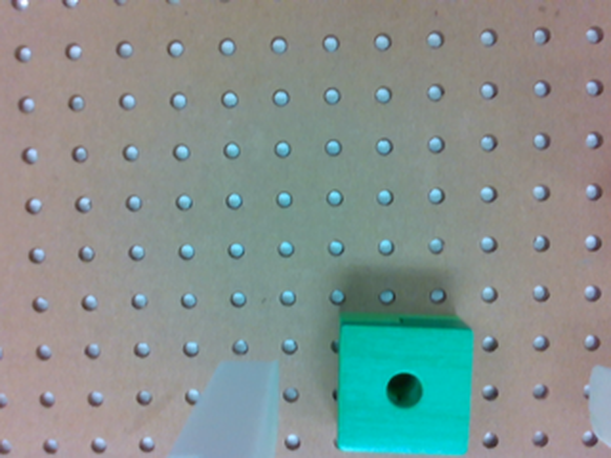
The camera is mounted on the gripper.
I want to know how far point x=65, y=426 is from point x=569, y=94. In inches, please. 11.5
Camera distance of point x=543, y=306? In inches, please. 11.2
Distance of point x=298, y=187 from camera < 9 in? nope
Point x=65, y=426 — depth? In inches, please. 11.7
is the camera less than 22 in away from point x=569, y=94 yep
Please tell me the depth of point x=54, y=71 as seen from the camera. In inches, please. 11.1
